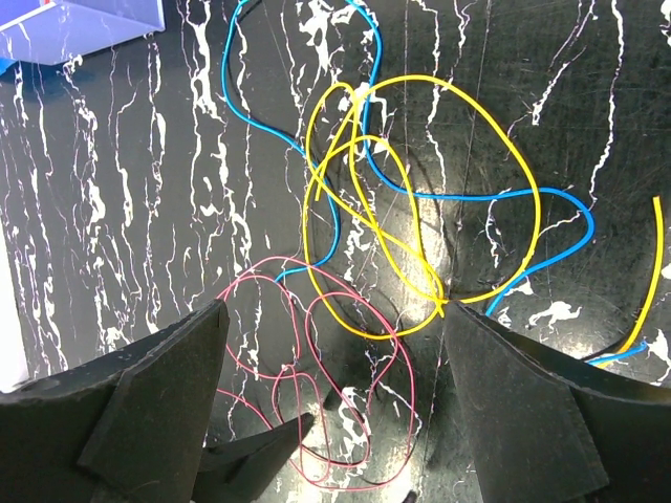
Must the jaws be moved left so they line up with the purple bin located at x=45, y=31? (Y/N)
Y.
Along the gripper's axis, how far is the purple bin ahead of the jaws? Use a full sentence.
The remaining forward travel before the fingers are even with the purple bin is 23 cm.
